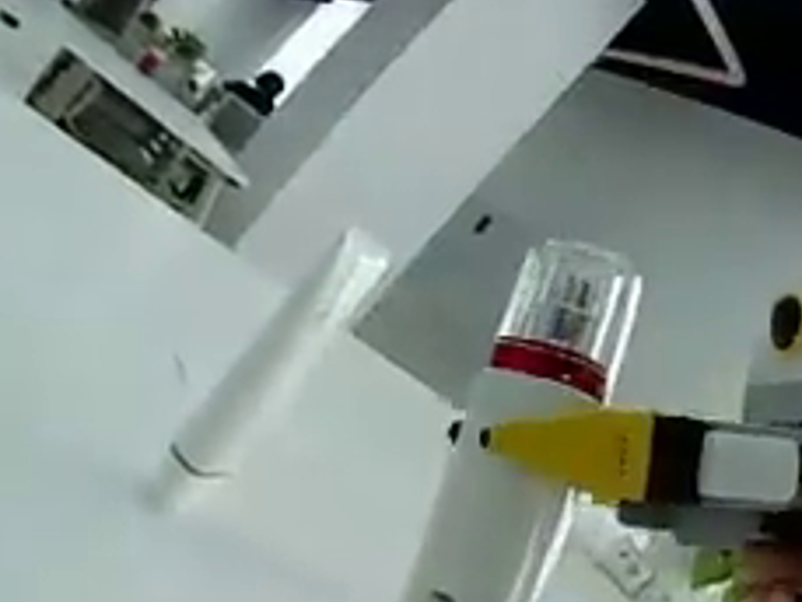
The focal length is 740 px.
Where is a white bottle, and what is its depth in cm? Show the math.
Location: (499, 526)
Endpoints: (454, 458), (573, 498)
Span in the image = √((573 - 454)² + (498 - 458)²) = 126 px
Physical span ≈ 4.0 cm
Distance from the camera = focal length · physical span / span in the image = 740 · 4.0 / 126 = 23.5 cm
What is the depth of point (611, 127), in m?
3.84
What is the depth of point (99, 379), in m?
0.45
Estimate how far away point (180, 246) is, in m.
0.92
